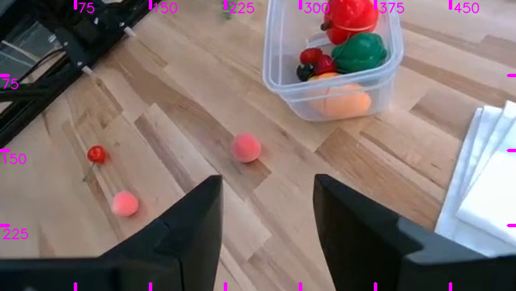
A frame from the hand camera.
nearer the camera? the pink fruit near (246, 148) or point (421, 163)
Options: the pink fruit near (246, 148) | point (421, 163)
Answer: point (421, 163)
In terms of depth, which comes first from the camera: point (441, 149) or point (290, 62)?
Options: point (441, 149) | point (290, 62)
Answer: point (441, 149)
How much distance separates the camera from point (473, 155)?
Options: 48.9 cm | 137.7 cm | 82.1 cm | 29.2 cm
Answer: 29.2 cm
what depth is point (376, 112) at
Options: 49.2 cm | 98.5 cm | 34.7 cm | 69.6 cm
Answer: 34.7 cm
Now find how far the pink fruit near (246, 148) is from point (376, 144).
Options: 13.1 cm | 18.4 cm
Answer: 13.1 cm
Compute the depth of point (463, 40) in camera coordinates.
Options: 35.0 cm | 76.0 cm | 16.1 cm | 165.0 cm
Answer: 35.0 cm
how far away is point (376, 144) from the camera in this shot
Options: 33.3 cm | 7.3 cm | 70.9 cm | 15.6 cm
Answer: 33.3 cm
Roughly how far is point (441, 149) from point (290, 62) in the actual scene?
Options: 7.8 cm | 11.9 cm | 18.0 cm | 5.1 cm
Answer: 18.0 cm
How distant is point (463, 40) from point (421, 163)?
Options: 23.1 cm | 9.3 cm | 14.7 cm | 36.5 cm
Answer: 14.7 cm
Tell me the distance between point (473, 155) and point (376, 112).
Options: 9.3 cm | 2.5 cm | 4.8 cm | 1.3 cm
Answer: 9.3 cm
